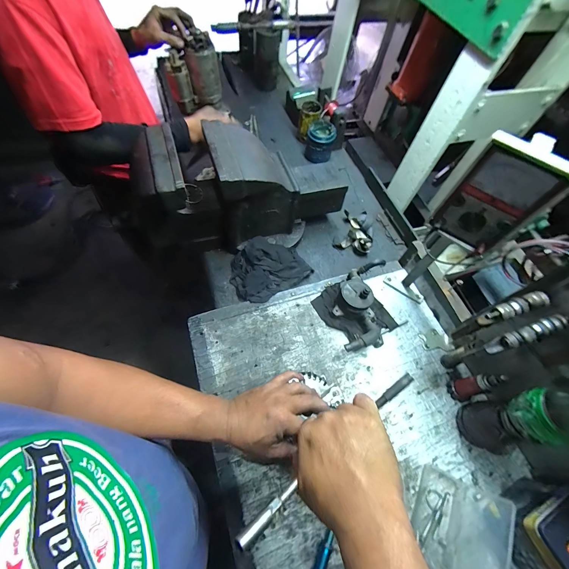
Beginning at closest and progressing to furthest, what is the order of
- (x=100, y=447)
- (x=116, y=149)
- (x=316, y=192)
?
(x=100, y=447), (x=116, y=149), (x=316, y=192)

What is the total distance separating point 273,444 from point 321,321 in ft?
1.03

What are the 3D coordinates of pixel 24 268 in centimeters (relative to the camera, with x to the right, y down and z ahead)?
(-147.8, -8.9, 159.9)

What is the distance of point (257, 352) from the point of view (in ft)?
2.06

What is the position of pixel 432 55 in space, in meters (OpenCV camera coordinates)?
(0.494, -0.762, 0.938)

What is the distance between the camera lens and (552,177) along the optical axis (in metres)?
0.38

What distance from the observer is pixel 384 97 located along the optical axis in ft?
4.72

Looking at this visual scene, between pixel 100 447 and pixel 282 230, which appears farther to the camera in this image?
pixel 282 230

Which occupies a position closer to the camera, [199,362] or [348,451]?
[348,451]

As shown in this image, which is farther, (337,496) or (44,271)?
(44,271)

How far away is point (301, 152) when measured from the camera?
41.24 inches

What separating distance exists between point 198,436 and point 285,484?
225mm

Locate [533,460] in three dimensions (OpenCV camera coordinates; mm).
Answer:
(500, 352, 564)

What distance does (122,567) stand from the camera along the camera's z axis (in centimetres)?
23.1

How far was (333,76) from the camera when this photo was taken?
1270 millimetres

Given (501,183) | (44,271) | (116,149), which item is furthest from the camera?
(44,271)

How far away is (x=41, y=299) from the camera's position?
5.256 ft

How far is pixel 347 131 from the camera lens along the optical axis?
1633mm

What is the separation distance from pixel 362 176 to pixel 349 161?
0.243ft

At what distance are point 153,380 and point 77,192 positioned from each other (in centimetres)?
169.0

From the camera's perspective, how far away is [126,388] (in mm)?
366

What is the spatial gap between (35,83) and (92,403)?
51.4cm

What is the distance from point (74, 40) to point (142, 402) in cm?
64.1
